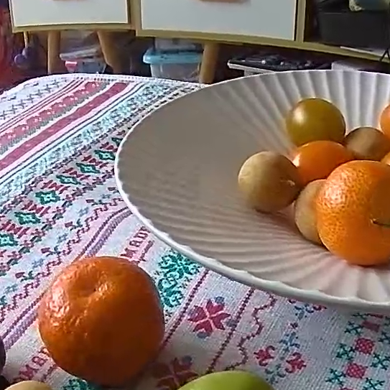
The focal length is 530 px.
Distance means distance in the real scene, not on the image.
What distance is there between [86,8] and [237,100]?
107.0 cm

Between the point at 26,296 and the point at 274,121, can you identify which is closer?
the point at 26,296

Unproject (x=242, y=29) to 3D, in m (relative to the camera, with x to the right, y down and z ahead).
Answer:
(0.092, -0.358, 1.113)

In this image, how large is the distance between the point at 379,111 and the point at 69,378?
214 millimetres

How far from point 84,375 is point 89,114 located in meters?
0.257

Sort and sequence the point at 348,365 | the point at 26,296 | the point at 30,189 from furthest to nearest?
the point at 30,189, the point at 26,296, the point at 348,365

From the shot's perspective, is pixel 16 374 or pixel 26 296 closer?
pixel 16 374

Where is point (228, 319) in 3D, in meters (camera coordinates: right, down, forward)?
(0.012, 0.045, 0.190)

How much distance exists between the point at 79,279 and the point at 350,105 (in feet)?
0.632

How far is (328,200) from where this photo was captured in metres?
0.182

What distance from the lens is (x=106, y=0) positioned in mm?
1202

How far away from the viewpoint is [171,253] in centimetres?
22.4

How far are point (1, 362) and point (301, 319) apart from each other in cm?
10.6

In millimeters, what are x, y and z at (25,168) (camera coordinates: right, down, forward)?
(-102, -19, 314)

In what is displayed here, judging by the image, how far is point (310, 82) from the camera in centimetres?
30.1

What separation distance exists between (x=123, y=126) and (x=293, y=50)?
35.15 inches

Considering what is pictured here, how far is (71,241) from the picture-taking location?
0.799ft

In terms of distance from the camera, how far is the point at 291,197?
0.718 ft

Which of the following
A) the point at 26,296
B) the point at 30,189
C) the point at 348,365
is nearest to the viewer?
the point at 348,365

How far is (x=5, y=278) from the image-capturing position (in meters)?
0.225

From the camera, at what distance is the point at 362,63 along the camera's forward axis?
1.066 metres

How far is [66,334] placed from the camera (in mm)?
154

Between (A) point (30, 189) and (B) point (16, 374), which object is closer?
(B) point (16, 374)
